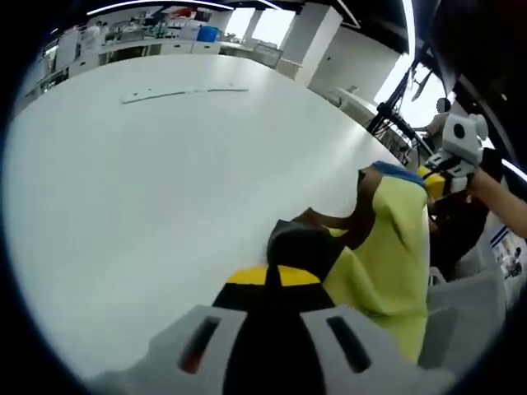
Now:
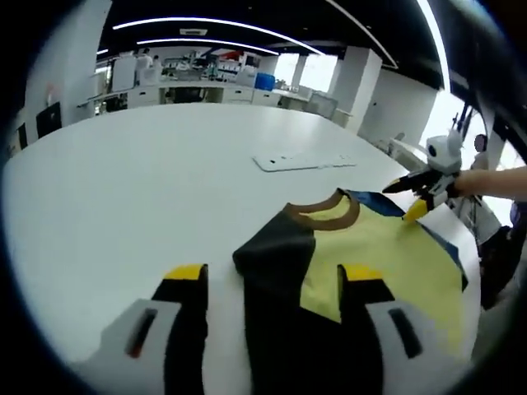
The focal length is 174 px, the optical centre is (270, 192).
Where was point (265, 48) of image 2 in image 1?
[219, 4]
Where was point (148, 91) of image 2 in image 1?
[88, 60]
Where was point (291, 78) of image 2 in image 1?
[243, 32]
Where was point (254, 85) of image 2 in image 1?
[196, 39]
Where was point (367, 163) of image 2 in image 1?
[271, 91]
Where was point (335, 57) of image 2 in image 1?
[293, 12]
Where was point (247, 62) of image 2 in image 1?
[196, 18]
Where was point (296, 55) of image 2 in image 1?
[252, 10]
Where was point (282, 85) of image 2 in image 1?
[231, 39]
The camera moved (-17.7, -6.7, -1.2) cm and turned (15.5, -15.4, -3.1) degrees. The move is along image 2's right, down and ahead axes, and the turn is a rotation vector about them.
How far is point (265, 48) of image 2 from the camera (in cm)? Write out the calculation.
Match in image 1: (219, 4)
Lens distortion: too large to triangulate
Depth by eye ≈ 522.5 cm
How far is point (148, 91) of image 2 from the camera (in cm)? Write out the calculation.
Match in image 1: (88, 60)
Lens distortion: too large to triangulate
Depth by eye ≈ 131.2 cm
